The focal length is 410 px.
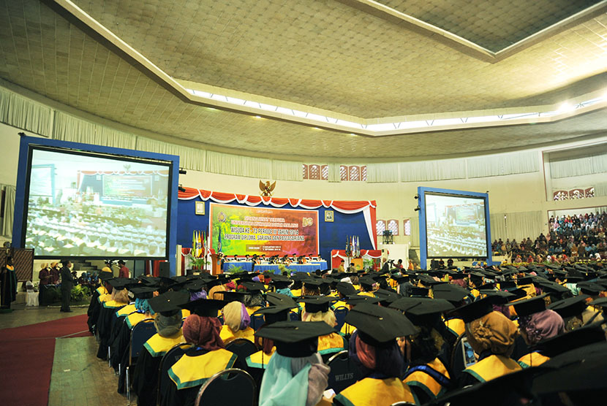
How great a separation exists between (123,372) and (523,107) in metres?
19.7

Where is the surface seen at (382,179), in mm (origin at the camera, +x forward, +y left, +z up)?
(25188, -4803, 1452)

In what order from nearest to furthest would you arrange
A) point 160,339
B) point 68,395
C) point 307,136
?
point 160,339, point 68,395, point 307,136

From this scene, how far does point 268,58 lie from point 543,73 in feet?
33.7

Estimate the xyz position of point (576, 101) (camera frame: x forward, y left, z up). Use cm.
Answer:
(1784, -1182, 442)

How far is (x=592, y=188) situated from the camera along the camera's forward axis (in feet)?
71.2

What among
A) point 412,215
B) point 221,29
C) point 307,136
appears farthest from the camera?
point 412,215

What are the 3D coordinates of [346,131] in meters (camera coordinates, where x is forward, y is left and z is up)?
(19.14, -1.99, 3.34)

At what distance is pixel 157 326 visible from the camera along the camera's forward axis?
3477 millimetres

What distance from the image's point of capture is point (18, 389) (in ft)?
14.4

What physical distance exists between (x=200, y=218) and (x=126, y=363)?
13.3 meters

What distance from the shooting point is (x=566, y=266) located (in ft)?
36.8

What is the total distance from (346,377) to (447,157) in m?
23.8

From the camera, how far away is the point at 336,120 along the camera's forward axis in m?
19.7

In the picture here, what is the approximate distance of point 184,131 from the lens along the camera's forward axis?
19406 millimetres

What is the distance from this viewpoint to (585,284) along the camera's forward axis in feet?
16.0

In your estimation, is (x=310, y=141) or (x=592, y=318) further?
(x=310, y=141)

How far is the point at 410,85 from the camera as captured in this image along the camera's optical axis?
16297mm

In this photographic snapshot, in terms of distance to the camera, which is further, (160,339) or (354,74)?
(354,74)

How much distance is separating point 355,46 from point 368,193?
13.0 metres

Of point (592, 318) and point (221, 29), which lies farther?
point (221, 29)

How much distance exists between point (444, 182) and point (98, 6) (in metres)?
19.9

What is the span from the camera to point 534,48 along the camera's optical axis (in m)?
13.5
